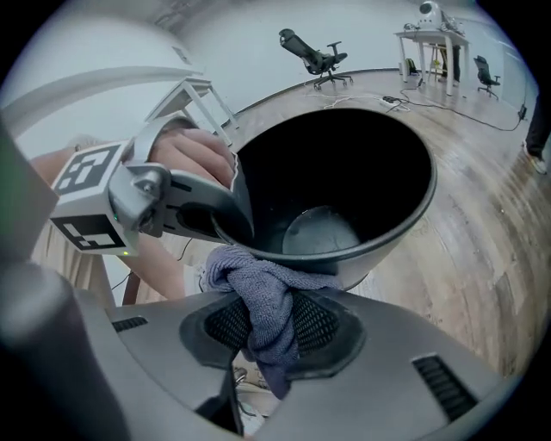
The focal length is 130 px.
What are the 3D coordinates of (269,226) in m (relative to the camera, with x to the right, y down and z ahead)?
(-0.005, 0.013, 0.221)

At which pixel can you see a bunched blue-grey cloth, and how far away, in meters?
(268, 297), 0.075 meters

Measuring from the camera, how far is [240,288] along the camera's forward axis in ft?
0.243

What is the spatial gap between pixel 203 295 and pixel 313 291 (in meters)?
0.075

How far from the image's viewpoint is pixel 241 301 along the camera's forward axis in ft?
0.250

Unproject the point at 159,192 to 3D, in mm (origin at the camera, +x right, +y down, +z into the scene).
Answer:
(-80, -18, 74)

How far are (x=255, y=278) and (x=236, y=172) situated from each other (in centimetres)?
9.8

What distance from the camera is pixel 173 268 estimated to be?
24.6 centimetres

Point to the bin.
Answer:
(344,199)

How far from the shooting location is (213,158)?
10.5 cm

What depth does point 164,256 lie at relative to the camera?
24.0cm

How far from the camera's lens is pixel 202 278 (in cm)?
26.8

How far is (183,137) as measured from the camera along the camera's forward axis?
0.092 m

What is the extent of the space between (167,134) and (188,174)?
0.175ft

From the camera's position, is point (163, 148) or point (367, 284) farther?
point (367, 284)

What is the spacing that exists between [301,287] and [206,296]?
0.211 ft

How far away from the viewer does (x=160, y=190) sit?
7.5 centimetres

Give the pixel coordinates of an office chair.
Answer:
[314, 56]

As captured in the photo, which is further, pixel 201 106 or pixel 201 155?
pixel 201 106

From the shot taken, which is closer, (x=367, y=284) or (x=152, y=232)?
(x=152, y=232)
